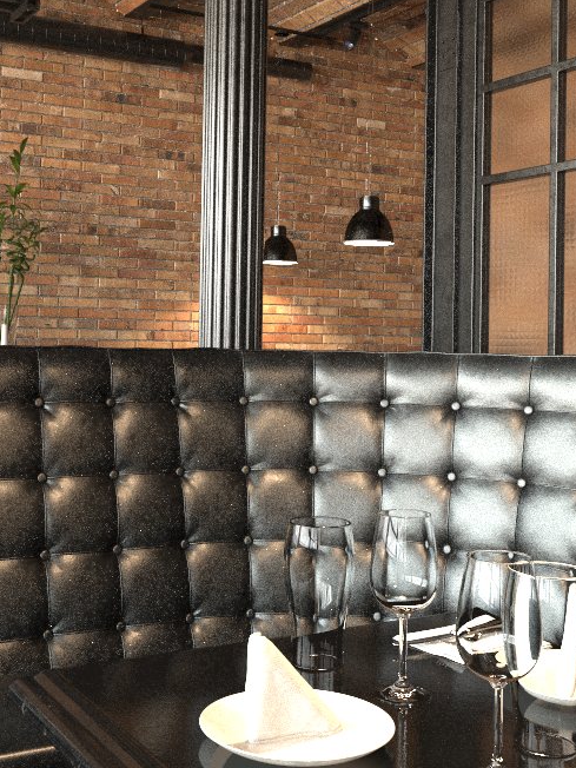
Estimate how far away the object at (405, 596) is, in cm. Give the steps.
Endpoints: (404, 508), (404, 702)
Actual size ≈ 26.1 cm
Size in the image = 702 - 508 = 194 px
Focal length ≈ 1040 px
Distance from the camera = focal length × actual size / size in the image = 1040 × 26.1 / 194 = 139.9 cm
